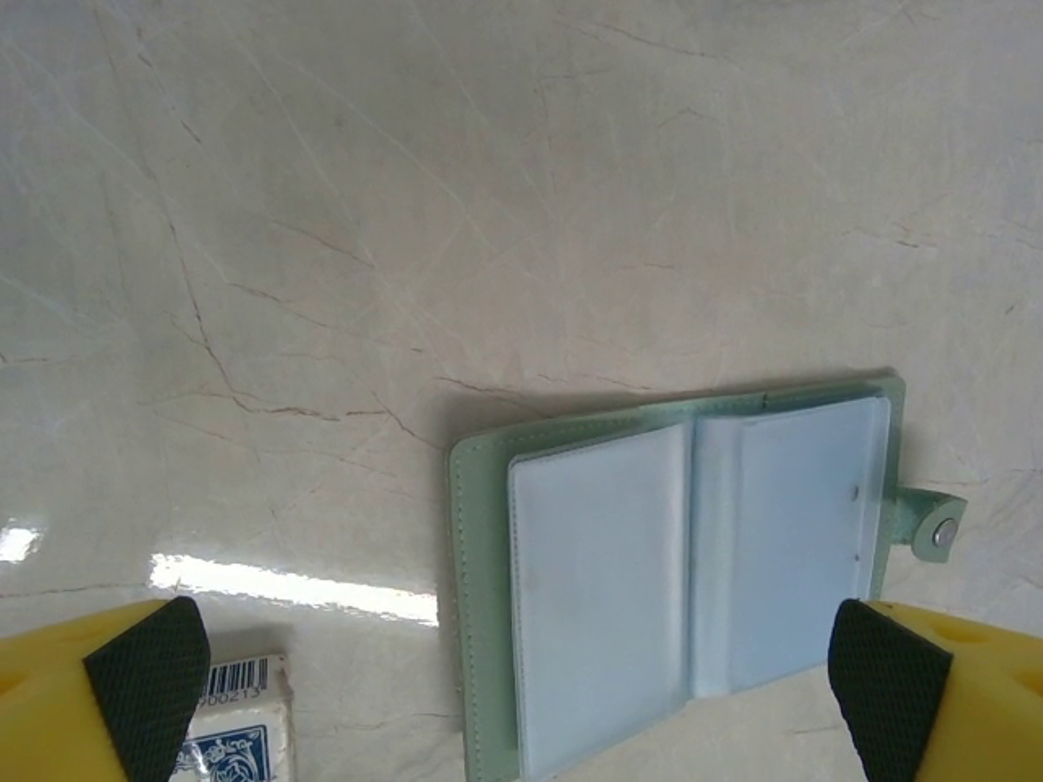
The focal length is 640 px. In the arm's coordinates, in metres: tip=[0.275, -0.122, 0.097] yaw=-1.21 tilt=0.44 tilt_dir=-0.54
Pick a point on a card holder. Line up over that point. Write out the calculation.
Card holder: pixel (652, 587)
Going straight down, the gripper lands at: (406, 473)
Gap right in the picture ≈ 0.070 m
Gap up in the picture ≈ -0.039 m
Picture right, in the arm's axes = (cos(yaw), sin(yaw)) = (cos(-1.21), sin(-1.21)) = (0.353, -0.936)
Picture up, in the arm's axes = (-sin(yaw), cos(yaw)) = (0.936, 0.353)
Move = gap right * picture right + gap up * picture up = 0.070 * (0.353, -0.936) + (-0.039) * (0.936, 0.353) = (-0.012, -0.079) m
New position = tip + move = (0.275, -0.122) + (-0.012, -0.079) = (0.263, -0.201) m
Distance to move = sqrt((-0.012)^2 + (-0.079)^2) = 0.080 m
Already lined up (within 0.02 m)? 0.080 >= 0.02, so no
